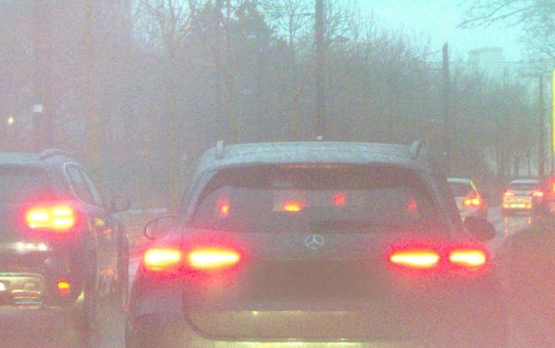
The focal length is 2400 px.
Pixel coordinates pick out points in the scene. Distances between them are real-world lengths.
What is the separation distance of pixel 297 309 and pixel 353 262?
333 millimetres

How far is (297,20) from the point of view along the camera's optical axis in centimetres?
1086

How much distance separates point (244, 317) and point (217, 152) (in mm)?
751

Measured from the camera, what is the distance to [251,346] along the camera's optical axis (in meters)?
10.9

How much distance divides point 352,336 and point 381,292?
24 cm

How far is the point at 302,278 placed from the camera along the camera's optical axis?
1089 centimetres

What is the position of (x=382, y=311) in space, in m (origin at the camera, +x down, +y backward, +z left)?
(0.61, -10.85, -0.47)

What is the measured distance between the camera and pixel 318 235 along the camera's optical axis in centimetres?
1090

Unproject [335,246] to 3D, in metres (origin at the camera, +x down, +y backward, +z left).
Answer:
(0.32, -10.88, -0.26)

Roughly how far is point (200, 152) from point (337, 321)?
98 centimetres

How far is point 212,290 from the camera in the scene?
35.9ft

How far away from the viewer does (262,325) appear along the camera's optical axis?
10867 millimetres

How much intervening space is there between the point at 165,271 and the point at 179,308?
20cm

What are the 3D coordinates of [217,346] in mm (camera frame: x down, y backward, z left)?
(769, -10808, 268)

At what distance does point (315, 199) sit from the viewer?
10.9 meters

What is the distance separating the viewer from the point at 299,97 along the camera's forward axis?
35.7 feet

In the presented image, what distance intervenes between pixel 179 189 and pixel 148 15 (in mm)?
794

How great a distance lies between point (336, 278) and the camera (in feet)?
35.7
